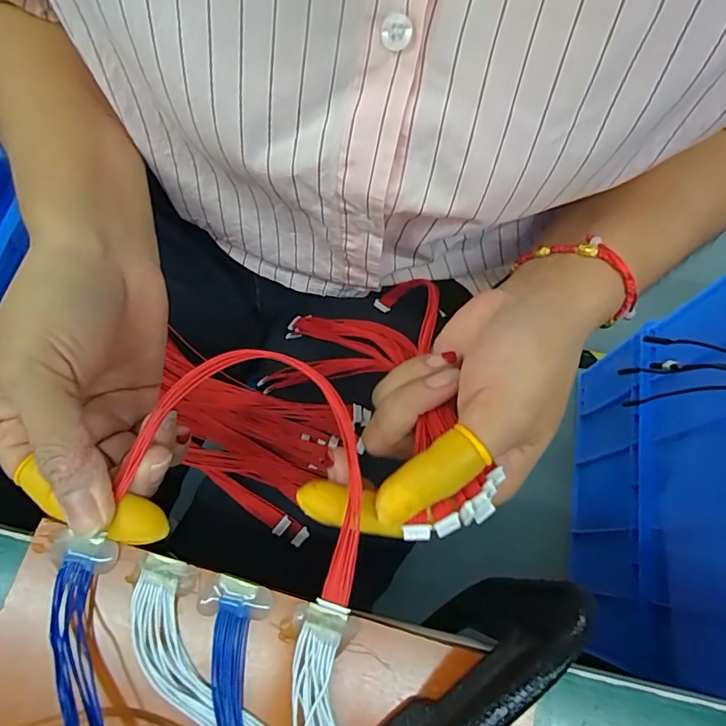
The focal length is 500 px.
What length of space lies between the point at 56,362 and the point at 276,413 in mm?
160

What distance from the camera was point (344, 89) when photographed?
0.210 m

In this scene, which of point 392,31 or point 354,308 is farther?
point 354,308

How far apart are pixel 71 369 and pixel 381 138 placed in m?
0.158

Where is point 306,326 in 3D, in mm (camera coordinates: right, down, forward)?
(-42, -27, 369)

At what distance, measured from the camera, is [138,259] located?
8.98 inches

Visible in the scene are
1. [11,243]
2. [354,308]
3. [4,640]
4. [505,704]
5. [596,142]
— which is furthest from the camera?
[11,243]

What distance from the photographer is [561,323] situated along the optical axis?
0.751 feet

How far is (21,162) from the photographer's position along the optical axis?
0.809 ft

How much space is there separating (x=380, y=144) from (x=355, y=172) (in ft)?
0.056

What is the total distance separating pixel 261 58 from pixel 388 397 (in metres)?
0.154

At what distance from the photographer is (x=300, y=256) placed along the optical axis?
1.068ft

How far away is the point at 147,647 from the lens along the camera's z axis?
0.177m

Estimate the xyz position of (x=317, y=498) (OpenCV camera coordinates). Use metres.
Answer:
(-0.019, 0.056, 0.208)

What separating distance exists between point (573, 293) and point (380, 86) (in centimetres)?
12.5

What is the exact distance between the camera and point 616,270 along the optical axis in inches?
9.89

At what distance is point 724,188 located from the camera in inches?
11.37

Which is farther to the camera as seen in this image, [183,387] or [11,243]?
[11,243]

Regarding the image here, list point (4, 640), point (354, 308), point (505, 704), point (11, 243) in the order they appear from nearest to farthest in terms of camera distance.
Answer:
point (505, 704) < point (4, 640) < point (354, 308) < point (11, 243)

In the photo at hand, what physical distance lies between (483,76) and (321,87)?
65 millimetres

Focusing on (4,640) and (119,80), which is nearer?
(4,640)

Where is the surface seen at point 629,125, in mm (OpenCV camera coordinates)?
(106, -95, 208)

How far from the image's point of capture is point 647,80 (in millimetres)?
194
